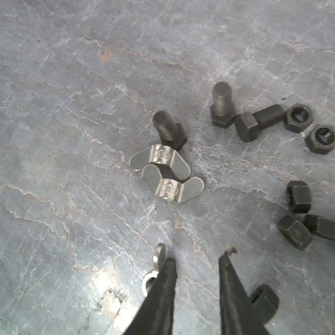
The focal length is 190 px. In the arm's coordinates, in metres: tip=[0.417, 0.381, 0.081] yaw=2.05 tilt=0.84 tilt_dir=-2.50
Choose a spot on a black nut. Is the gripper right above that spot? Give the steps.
Black nut: pixel (263, 301)
Spot straight below the gripper: (207, 255)
Error right in the image: about 0.038 m
Error up in the image: about -0.024 m
Image right, in the arm's axes = (cos(yaw), sin(yaw)) = (cos(2.05), sin(2.05)) = (-0.461, 0.887)
Image up, in the arm's axes = (-sin(yaw), cos(yaw)) = (-0.887, -0.461)
Move = error right * image right + error up * image up = 0.038 * (-0.461, 0.887) + (-0.024) * (-0.887, -0.461) = (0.004, 0.045) m
New position = tip + move = (0.417, 0.381) + (0.004, 0.045) = (0.421, 0.426) m
Distance to move = sqrt(0.004^2 + 0.045^2) = 0.045 m
Lined up (within 0.02 m)? 0.045 >= 0.02, so no
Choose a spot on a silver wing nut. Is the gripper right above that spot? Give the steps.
Silver wing nut: pixel (160, 255)
Spot straight below the gripper: (207, 255)
Error right in the image: about -0.039 m
Error up in the image: about 0.000 m
Image right, in the arm's axes = (cos(yaw), sin(yaw)) = (cos(2.05), sin(2.05)) = (-0.461, 0.887)
Image up, in the arm's axes = (-sin(yaw), cos(yaw)) = (-0.887, -0.461)
Move = error right * image right + error up * image up = -0.039 * (-0.461, 0.887) + 0.000 * (-0.887, -0.461) = (0.018, -0.035) m
New position = tip + move = (0.417, 0.381) + (0.018, -0.035) = (0.435, 0.346) m
Distance to move = sqrt(0.018^2 + (-0.035)^2) = 0.039 m
Lined up (within 0.02 m)? 0.039 >= 0.02, so no
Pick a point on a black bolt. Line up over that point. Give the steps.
Black bolt: pixel (169, 130)
Spot straight below the gripper: (207, 255)
Error right in the image: about -0.025 m
Error up in the image: about 0.092 m
Image right, in the arm's axes = (cos(yaw), sin(yaw)) = (cos(2.05), sin(2.05)) = (-0.461, 0.887)
Image up, in the arm's axes = (-sin(yaw), cos(yaw)) = (-0.887, -0.461)
Move = error right * image right + error up * image up = -0.025 * (-0.461, 0.887) + 0.092 * (-0.887, -0.461) = (-0.070, -0.065) m
New position = tip + move = (0.417, 0.381) + (-0.070, -0.065) = (0.347, 0.316) m
Distance to move = sqrt((-0.070)^2 + (-0.065)^2) = 0.096 m
Lined up already (within 0.02 m)? 0.096 >= 0.02, so no
